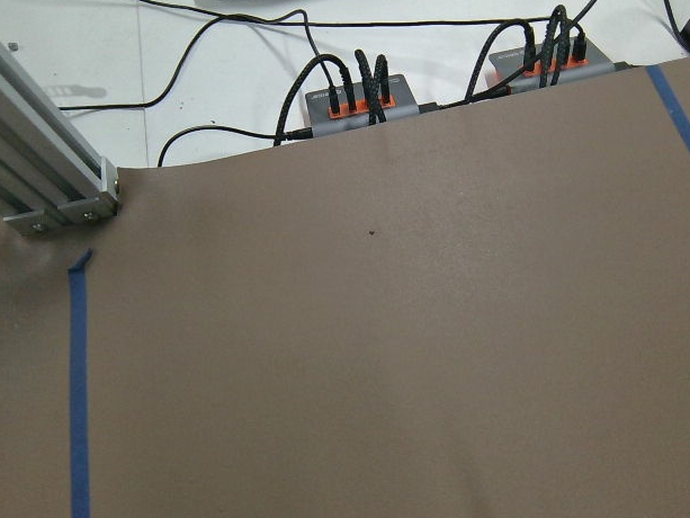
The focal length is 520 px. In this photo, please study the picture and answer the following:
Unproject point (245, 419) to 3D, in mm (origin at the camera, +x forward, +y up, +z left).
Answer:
(287, -88, 55)

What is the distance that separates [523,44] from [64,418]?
1.594 ft

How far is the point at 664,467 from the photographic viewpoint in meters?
0.265

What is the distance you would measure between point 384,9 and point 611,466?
1.521 ft

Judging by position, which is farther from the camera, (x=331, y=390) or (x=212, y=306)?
(x=212, y=306)

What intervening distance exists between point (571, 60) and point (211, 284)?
1.197 feet

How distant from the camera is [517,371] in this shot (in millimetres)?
288

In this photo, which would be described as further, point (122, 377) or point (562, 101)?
point (562, 101)

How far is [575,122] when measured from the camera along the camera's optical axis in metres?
0.346

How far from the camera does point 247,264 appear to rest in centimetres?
32.3

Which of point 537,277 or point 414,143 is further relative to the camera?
point 414,143

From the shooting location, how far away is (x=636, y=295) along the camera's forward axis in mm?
299

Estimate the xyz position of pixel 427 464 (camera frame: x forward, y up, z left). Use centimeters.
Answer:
(27.3, -10.7, -4.3)

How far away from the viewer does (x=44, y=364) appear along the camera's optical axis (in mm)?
307

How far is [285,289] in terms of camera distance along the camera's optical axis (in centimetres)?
31.5

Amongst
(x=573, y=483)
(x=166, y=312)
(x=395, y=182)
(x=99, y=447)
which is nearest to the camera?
(x=573, y=483)

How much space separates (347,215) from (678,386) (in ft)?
0.685

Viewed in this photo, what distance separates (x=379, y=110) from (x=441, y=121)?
0.178 ft

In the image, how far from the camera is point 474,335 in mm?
297

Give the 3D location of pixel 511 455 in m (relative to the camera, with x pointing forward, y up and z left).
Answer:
(0.272, -0.102, -0.087)

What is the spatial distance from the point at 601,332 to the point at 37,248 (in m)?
0.348

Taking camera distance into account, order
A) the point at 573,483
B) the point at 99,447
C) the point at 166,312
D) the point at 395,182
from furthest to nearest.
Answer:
the point at 395,182, the point at 166,312, the point at 99,447, the point at 573,483

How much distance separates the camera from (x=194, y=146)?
1.593ft
